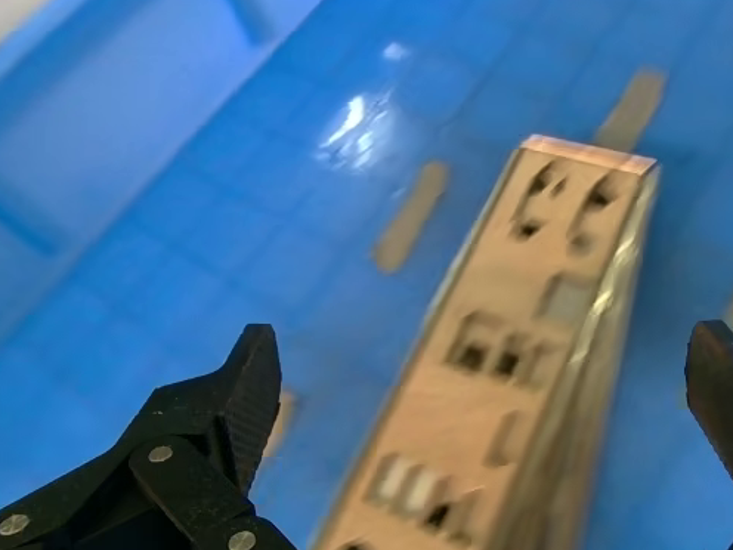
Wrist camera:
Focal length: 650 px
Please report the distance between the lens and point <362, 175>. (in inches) 10.5 inches
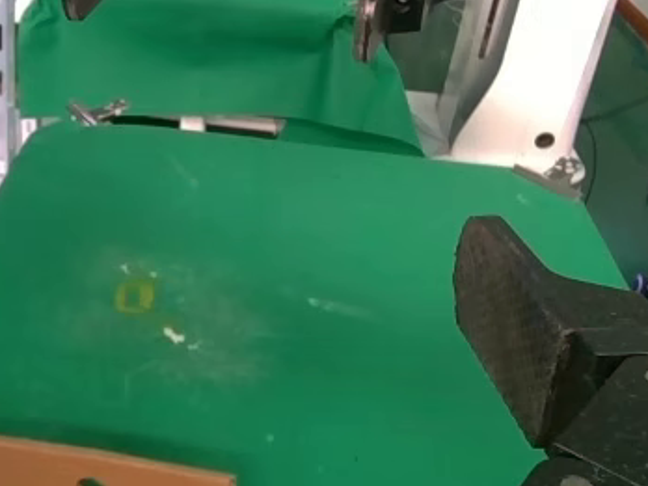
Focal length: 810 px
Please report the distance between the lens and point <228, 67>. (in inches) 48.1 inches
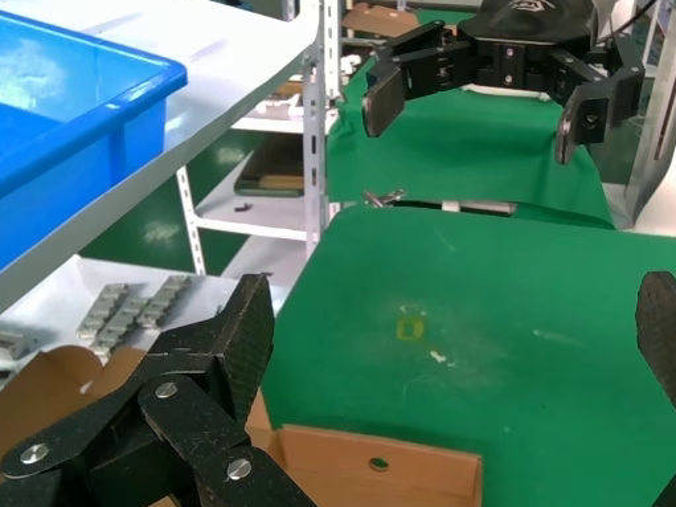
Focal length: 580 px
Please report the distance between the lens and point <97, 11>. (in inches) 25.4 inches
